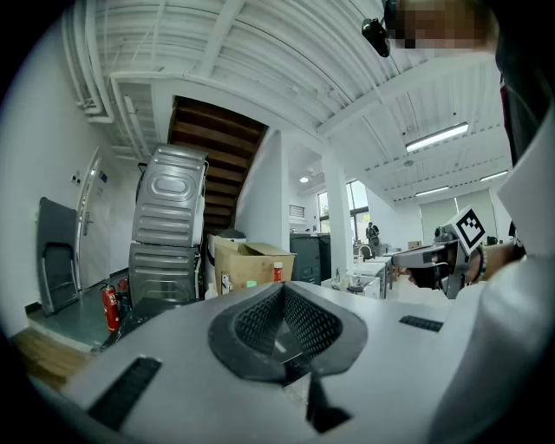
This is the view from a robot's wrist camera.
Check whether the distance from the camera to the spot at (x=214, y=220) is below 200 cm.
no
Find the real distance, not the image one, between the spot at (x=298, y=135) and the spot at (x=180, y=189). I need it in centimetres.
Roughly 157.1 cm.
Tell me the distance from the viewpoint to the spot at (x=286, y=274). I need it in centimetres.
I'd estimate 99.2 cm.
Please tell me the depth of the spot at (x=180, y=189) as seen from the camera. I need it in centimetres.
Close to 87.5 cm.
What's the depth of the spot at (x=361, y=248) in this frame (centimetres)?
Approximately 219.1 cm.
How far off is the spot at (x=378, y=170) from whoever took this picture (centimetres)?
About 261.4 cm.
